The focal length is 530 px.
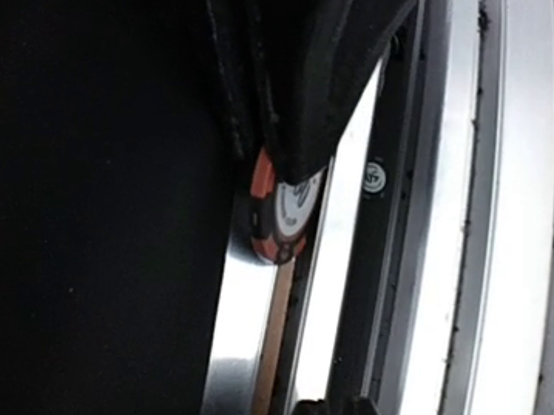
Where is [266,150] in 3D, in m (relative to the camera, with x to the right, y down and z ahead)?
(-0.002, -0.011, 0.105)

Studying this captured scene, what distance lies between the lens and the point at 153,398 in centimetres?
9.8

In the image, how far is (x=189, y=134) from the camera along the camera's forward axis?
109 mm

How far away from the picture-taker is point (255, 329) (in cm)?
10.7

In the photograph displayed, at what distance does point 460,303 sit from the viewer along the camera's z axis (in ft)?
0.395

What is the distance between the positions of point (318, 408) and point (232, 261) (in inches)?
1.36

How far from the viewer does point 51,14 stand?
106 mm

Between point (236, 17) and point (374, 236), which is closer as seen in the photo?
point (236, 17)

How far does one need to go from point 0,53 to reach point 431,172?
10.4cm

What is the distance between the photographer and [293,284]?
120 mm

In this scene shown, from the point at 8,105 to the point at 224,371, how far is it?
71 millimetres

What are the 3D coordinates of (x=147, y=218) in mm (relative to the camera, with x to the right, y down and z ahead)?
(-26, 2, 104)

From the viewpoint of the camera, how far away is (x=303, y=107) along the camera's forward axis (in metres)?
0.090

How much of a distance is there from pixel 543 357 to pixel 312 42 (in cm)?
10.1

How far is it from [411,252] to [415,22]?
0.064 m

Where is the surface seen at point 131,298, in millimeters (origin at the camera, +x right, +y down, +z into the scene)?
(-29, 18, 101)

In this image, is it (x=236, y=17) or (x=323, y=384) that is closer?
(x=236, y=17)

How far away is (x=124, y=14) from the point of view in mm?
110

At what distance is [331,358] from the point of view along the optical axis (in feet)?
0.377
